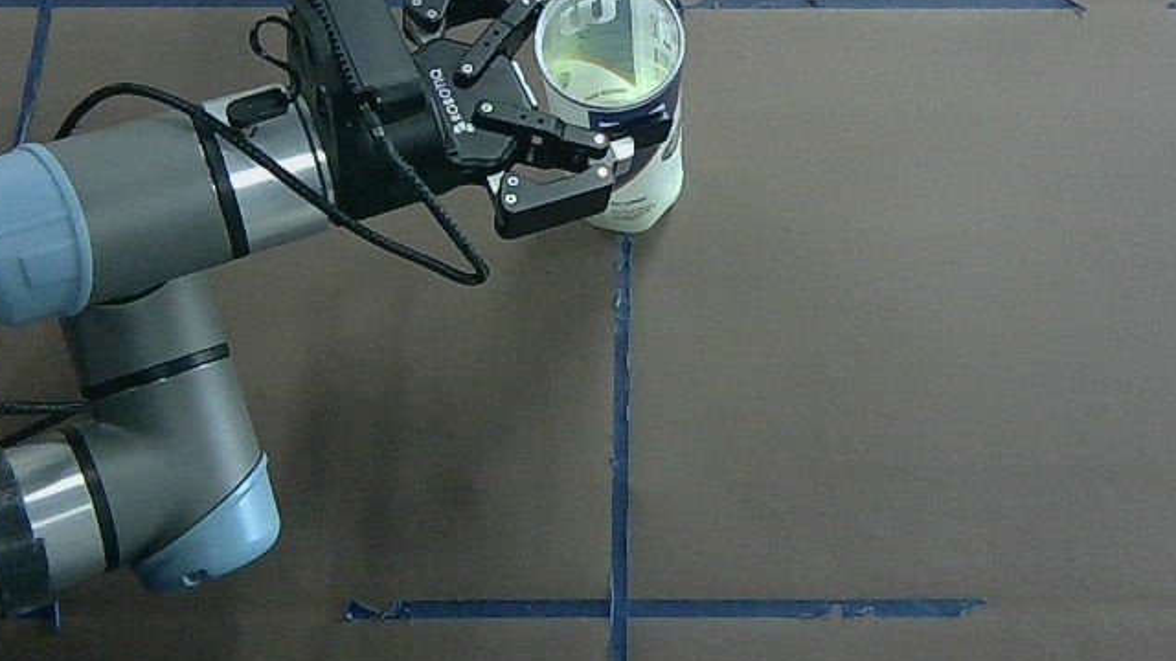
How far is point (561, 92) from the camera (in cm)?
66.0
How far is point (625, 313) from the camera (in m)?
0.820
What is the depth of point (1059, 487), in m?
0.786
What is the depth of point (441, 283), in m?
0.823
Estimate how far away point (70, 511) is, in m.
0.609
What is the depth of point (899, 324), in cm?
82.0
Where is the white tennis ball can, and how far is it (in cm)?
(612, 46), 74.0 cm
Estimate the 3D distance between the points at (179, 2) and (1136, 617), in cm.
73.5
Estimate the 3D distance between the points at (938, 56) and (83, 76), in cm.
58.4
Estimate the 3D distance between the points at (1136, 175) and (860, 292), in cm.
20.5
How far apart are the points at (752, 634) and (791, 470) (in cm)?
9.8
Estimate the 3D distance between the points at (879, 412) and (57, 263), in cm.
47.8
